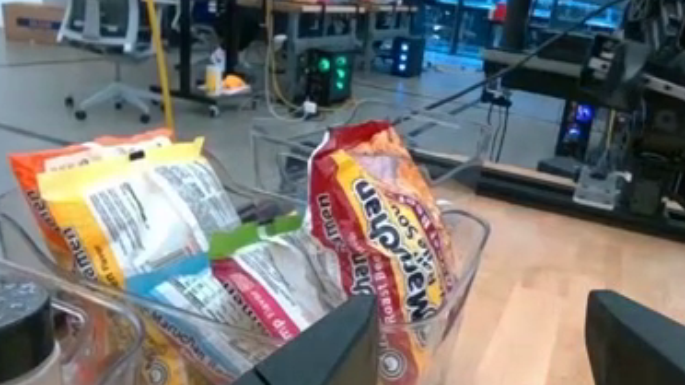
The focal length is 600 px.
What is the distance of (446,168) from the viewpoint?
79.9 cm

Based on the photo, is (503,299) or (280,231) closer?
(280,231)

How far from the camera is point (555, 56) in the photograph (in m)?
1.121

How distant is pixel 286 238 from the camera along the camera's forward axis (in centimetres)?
34.6

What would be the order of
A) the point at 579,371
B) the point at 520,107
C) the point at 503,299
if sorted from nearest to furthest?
the point at 579,371 → the point at 503,299 → the point at 520,107

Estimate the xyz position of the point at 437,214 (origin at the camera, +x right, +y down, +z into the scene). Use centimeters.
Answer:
(5.7, 1.3, 34.8)

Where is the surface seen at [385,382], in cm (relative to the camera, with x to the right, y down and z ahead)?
(2.1, 9.1, 28.2)

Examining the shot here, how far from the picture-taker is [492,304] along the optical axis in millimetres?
490

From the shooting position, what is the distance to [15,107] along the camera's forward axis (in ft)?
12.726

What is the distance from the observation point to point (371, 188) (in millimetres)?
301

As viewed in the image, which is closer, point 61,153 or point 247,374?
point 247,374

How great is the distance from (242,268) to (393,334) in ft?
0.277

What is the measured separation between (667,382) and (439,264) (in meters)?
0.244

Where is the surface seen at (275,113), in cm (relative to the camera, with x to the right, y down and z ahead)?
(-47.6, -58.2, 452.8)

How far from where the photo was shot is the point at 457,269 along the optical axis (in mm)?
355

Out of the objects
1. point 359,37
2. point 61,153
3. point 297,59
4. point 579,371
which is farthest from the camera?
point 359,37

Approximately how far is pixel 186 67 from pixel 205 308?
432.4cm

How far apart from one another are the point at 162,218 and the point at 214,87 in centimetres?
419.1

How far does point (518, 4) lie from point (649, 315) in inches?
46.12

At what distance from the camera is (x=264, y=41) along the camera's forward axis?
15.776ft

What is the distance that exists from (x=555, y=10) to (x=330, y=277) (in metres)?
0.968

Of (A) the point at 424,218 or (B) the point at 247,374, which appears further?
(A) the point at 424,218

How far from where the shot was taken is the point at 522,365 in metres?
0.408
